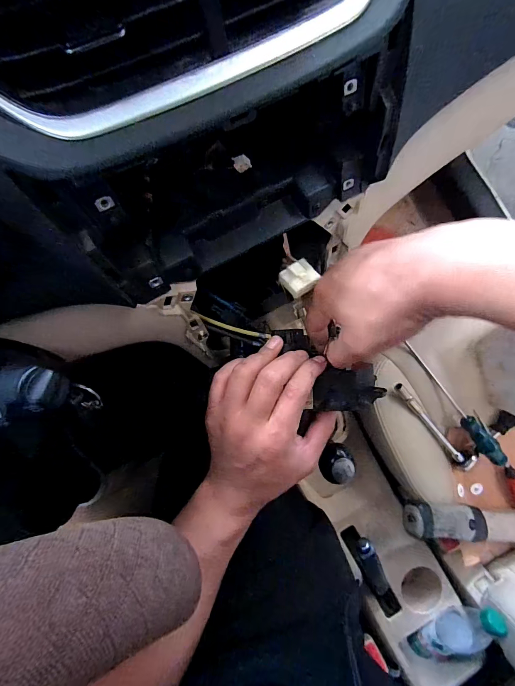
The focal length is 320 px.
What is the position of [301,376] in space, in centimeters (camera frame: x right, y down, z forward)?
(3.9, 2.9, 27.9)

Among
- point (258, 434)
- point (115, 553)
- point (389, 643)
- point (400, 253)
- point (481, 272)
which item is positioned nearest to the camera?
point (115, 553)

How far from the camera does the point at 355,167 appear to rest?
0.977 ft

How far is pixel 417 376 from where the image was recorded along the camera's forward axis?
21.83 inches

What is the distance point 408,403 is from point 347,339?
13.53 inches

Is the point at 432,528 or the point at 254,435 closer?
the point at 254,435

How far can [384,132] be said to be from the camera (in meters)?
0.264

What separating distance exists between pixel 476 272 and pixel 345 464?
0.986 ft

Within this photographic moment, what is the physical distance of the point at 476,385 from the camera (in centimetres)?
57.1

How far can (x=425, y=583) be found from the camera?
1.974 feet

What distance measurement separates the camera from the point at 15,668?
86 millimetres

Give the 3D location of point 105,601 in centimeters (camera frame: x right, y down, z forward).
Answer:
(-5.3, 9.1, 11.2)

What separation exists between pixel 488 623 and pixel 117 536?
24.77 inches

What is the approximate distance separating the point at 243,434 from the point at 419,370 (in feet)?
1.324

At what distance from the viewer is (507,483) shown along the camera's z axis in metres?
0.594

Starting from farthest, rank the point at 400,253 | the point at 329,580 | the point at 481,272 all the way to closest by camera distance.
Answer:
the point at 329,580, the point at 400,253, the point at 481,272

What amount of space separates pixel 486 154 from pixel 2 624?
1733 millimetres

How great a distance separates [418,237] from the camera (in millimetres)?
224

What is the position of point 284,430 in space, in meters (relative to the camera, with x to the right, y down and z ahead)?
(0.023, 0.074, 0.269)

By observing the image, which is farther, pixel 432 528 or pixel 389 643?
pixel 389 643

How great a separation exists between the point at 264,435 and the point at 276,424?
0.014 metres

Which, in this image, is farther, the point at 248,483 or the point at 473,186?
the point at 473,186

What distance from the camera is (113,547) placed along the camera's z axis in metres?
0.129
